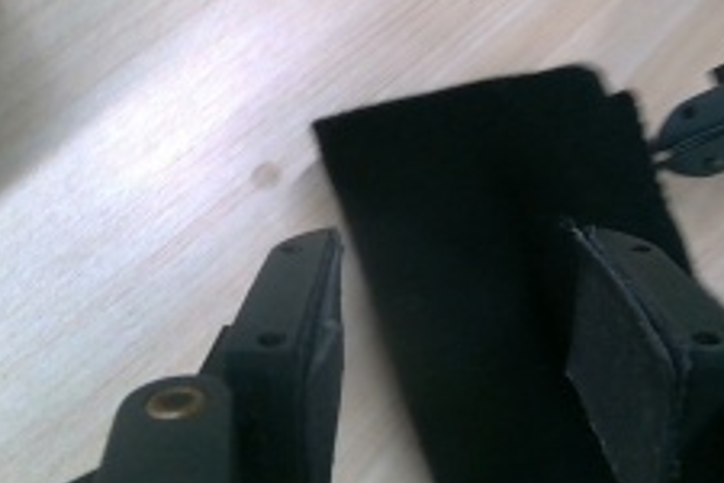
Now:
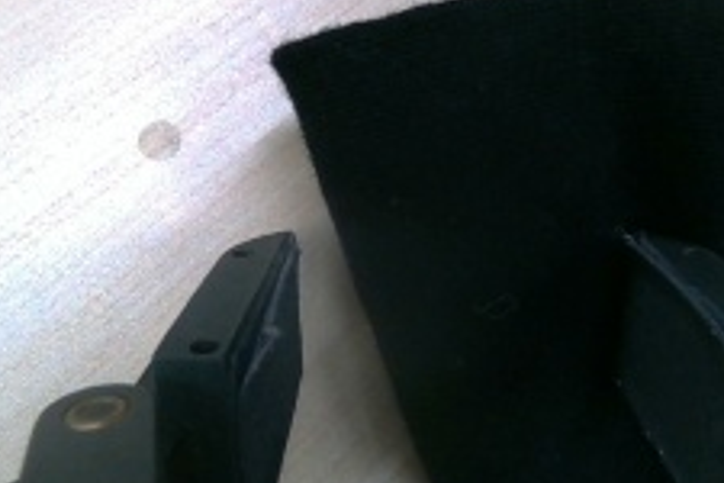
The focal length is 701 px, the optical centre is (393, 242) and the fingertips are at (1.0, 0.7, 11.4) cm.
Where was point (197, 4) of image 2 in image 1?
[290, 80]
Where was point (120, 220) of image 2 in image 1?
[241, 230]
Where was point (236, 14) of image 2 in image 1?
[315, 86]
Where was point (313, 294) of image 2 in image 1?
[350, 292]
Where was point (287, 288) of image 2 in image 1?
[336, 283]
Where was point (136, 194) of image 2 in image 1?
[251, 213]
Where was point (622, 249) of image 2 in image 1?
[573, 243]
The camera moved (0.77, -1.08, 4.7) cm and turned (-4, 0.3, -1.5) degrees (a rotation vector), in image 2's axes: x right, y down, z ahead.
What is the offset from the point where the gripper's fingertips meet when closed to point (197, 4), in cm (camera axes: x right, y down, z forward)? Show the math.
In image 1: (290, 80)
Lens distortion: small
Without the rotation = (290, 80) rotated by (4, -0.3, 1.5) degrees = (289, 25)
Parallax in x = 289 - 197 = 92 px
Pixels from centre = 289 - 393 = -104 px
Depth = (focal length × move right - pixels from centre × move ahead) / parallax = (701 × 0.77 - (-104) × 4.7) / 92 = (539.77 - (-488.8)) / 92 = 1028.57 / 92 = 11.2 cm
Right of the camera = (x - centre x) × depth / focal length = (197 - 393) × 11.2 / 701 = -3.1 cm
Down from the camera = (y - centre y) × depth / focal length = (4 - 242) × 11.2 / 701 = -3.8 cm
From the fingertips = (right, down, depth) - fingertips = (-3.1, -3.8, 11.2) - (1.0, 0.7, 11.4) = (-4.1, -4.5, -0.2) cm
Between the fingers? no
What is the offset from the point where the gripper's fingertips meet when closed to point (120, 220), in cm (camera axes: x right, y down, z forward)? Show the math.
In image 1: (241, 230)
Lens distortion: small
Without the rotation = (241, 230) rotated by (4, -0.3, 1.5) degrees = (238, 177)
Parallax in x = 238 - 120 = 118 px
Pixels from centre = 238 - 393 = -155 px
Depth = (focal length × move right - pixels from centre × move ahead) / parallax = (701 × 0.77 - (-155) × 4.7) / 118 = (539.77 - (-728.5)) / 118 = 1268.27 / 118 = 10.7 cm
Right of the camera = (x - centre x) × depth / focal length = (120 - 393) × 10.7 / 701 = -4.2 cm
Down from the camera = (y - centre y) × depth / focal length = (220 - 242) × 10.7 / 701 = -0.3 cm
From the fingertips = (right, down, depth) - fingertips = (-4.2, -0.3, 10.7) - (1.0, 0.7, 11.4) = (-5.2, -1.0, -0.7) cm
Between the fingers? no
